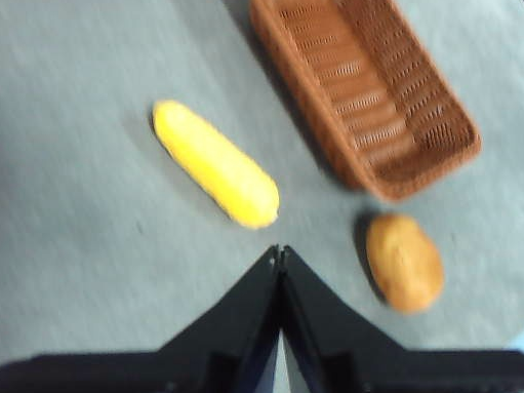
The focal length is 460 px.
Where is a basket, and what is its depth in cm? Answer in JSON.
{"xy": [389, 123], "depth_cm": 55.3}
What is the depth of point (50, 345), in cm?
30.5
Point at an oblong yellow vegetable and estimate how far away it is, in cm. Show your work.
Position in the image: (223, 169)
Edges: (156, 102), (274, 220)
Apparent size = sqrt((274 - 156)^2 + (220 - 102)^2) = 167 px
Actual size: about 14.1 cm
Distance = focal length * actual size / apparent size = 460 * 14.1 / 167 = 38.8 cm
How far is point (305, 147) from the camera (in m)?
0.479
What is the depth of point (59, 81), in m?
0.384
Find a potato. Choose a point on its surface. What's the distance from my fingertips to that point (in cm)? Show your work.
Where the fingertips would meet: at (279, 262), depth: about 13.3 cm
Potato: at (405, 262), depth: about 41.1 cm
Forward = object depth - fingertip depth = 41.1 - 13.3 = 27.8 cm
Right of the fingertips: about 11.1 cm
Down from the fingertips: about 5.6 cm
Total distance = sqrt(forward^2 + right^2 + down^2) = sqrt(27.8^2 + 11.1^2 + 5.6^2) = 30.5 cm
